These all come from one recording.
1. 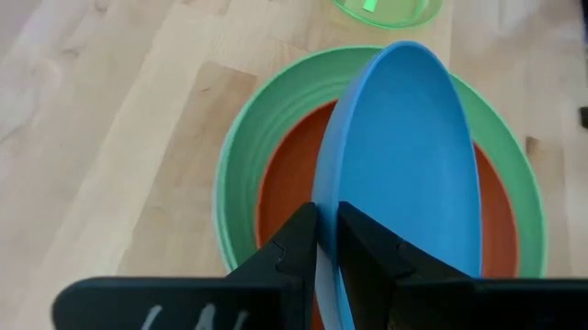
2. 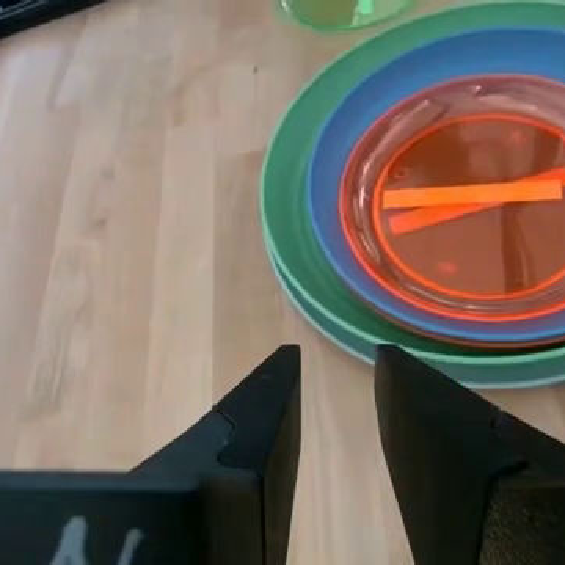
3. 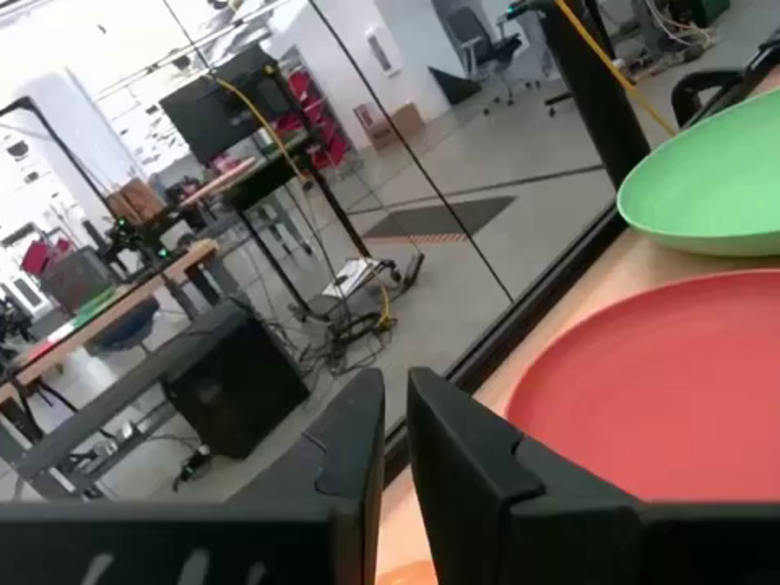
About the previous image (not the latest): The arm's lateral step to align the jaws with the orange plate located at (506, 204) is 11 cm right.
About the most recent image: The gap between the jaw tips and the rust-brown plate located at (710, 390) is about 22 cm.
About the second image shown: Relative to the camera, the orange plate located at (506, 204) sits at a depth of 28 cm.
